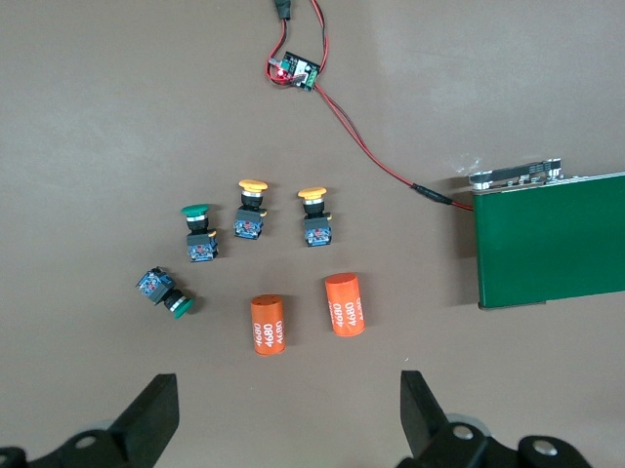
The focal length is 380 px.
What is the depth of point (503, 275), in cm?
47.8
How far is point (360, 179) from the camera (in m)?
0.529
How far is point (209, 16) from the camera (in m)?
0.489
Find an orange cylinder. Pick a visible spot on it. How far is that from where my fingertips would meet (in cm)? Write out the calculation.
Where the fingertips would meet: pixel (291, 381), depth ≈ 16.4 cm
Orange cylinder: pixel (268, 319), depth ≈ 53.6 cm
Forward = object depth - fingertip depth = 53.6 - 16.4 = 37.2 cm
Right of the fingertips ≈ -5.7 cm
Down from the fingertips ≈ 5.3 cm
Distance = √(forward² + right² + down²) = √(37.2² + (-5.7)² + 5.3²) = 38.0 cm
